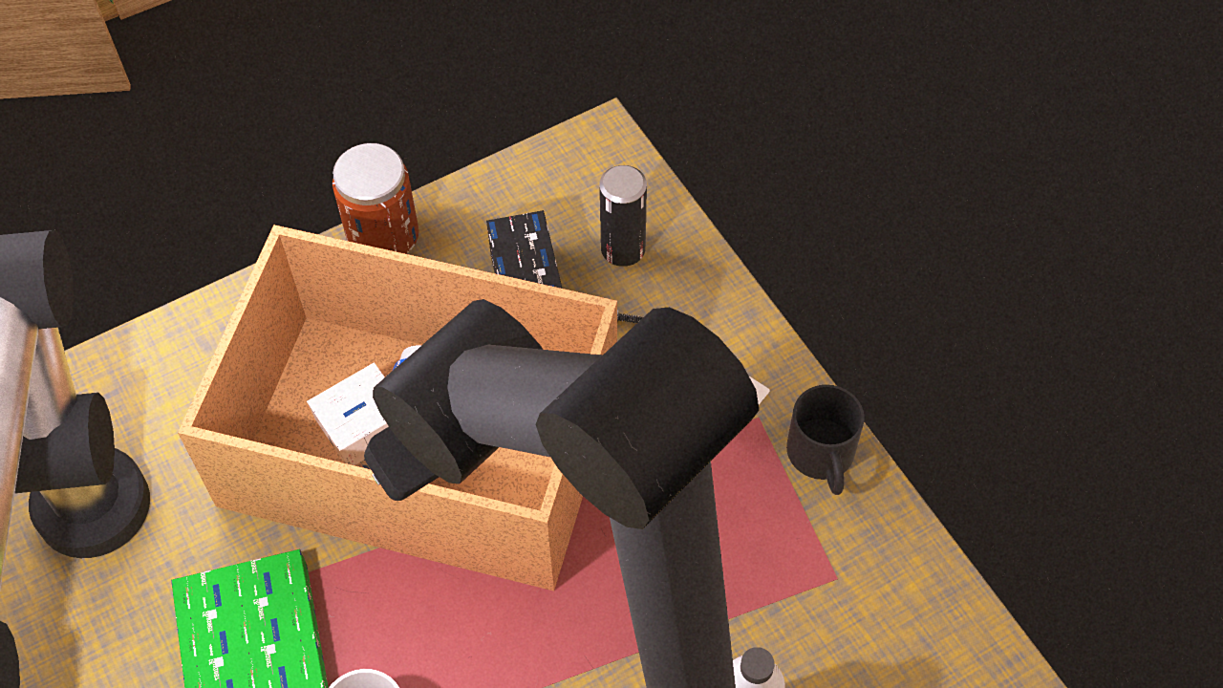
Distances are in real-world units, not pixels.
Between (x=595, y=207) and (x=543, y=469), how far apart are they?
0.36 meters

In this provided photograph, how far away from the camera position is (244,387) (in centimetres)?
167.5

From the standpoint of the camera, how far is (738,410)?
2.929 ft

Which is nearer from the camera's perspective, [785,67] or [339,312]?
[339,312]

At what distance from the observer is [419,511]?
156.1 cm

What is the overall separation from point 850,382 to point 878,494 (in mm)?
1050

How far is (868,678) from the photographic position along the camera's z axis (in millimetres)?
1595

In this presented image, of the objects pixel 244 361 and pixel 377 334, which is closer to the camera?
pixel 244 361

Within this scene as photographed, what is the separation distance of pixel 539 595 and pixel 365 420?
0.26 metres

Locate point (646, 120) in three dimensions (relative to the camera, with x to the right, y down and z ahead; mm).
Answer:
(68, -432, 3046)

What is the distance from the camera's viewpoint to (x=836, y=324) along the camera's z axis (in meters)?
2.80

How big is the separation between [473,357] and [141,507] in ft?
2.54

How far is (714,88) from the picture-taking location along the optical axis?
3087 millimetres

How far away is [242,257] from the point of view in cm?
288.6

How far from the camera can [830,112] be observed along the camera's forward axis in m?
3.05

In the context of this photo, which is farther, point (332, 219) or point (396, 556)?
point (332, 219)

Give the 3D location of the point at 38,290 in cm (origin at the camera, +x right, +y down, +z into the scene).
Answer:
(-52.3, -4.9, 143.8)

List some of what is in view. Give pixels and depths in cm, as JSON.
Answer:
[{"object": "box", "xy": [350, 414], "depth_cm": 163.3}, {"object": "jar", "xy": [375, 198], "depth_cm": 175.6}]
